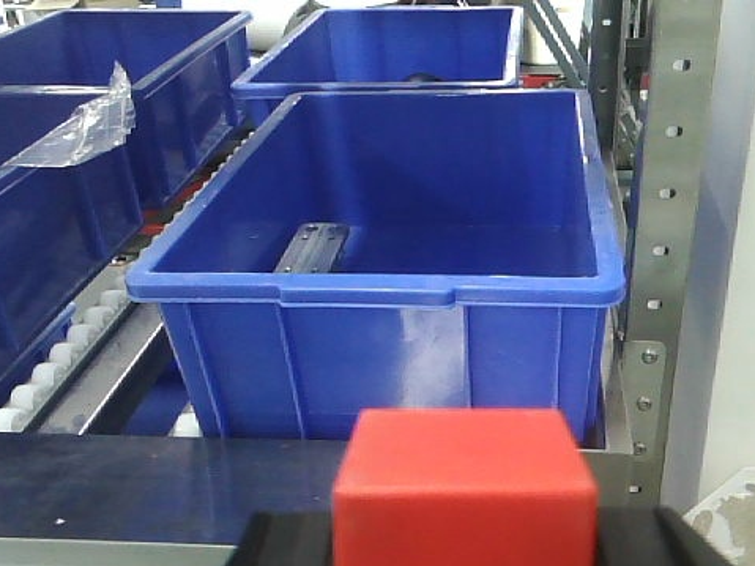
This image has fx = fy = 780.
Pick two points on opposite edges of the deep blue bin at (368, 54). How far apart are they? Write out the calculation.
Physical size: about 39.1 cm
Opposite edges: (245, 72), (520, 33)
Apparent size = sqrt((520 - 245)^2 + (72 - 33)^2) = 278 px
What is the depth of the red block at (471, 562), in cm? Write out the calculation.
Physical size: about 3.4 cm
Opposite edges: (334, 562), (593, 562)
Apparent size = 593 - 334 = 259 px
Distance from the camera = focal length * physical size / apparent size = 780 * 3.4 / 259 = 10.2 cm
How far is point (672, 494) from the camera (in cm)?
90.5
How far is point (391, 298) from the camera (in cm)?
51.6
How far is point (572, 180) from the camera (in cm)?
81.5
